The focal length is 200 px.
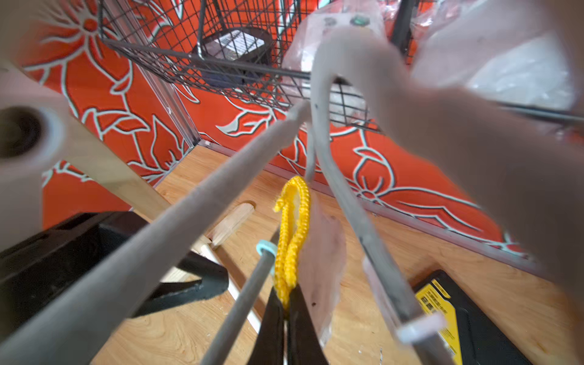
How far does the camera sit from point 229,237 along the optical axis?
0.40 metres

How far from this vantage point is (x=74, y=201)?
424 millimetres

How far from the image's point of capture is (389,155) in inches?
12.93

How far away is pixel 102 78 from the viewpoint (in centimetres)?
40.6

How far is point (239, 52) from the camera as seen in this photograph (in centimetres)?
19.6

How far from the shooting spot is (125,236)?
0.12 m

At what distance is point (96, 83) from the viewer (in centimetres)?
40.0

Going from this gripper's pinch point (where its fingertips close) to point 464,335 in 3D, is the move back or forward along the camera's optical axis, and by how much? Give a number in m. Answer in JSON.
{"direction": "forward", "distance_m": 0.158}

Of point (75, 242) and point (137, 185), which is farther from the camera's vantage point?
point (137, 185)

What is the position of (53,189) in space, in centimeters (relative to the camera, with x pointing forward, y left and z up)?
(39.2, 44.7, -2.0)

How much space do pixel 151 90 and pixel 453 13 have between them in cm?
56.7

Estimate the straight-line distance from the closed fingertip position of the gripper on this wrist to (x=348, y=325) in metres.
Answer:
0.26

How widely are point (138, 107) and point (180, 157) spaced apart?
16.7 cm

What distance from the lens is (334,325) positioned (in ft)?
0.97

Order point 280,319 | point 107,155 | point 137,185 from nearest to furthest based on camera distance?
point 280,319 → point 107,155 → point 137,185

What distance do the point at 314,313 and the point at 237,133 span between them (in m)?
0.45

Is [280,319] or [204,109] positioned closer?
[280,319]

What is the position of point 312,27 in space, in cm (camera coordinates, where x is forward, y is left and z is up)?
(16.3, -2.1, 11.2)

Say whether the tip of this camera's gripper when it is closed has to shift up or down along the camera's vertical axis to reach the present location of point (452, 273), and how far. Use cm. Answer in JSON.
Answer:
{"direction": "down", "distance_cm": 8.6}

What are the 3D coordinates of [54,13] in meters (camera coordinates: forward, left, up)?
(0.331, 0.376, 0.250)

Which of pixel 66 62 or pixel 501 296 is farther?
pixel 66 62

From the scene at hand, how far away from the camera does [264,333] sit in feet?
0.21

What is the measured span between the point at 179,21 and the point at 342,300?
1.656ft

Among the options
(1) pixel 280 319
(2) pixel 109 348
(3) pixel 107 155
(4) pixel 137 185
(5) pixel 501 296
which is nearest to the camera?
(1) pixel 280 319

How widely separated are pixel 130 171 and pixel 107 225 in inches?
4.31

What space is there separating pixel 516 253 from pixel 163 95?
2.465 feet

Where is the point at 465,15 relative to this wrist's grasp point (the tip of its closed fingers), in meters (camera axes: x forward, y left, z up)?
(0.028, -0.109, 0.142)
